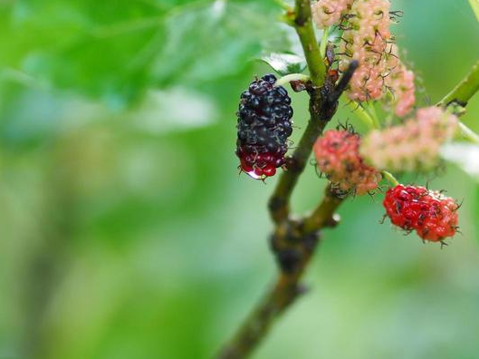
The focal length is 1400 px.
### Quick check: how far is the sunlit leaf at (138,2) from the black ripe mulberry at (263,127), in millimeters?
38 mm

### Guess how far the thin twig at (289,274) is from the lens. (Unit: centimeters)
33.8 cm

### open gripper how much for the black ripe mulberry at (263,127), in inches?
0.5 in

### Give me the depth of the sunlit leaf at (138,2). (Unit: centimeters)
27.8 cm

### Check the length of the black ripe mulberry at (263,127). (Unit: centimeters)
2.2 cm

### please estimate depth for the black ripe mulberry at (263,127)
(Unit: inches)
11.6 in

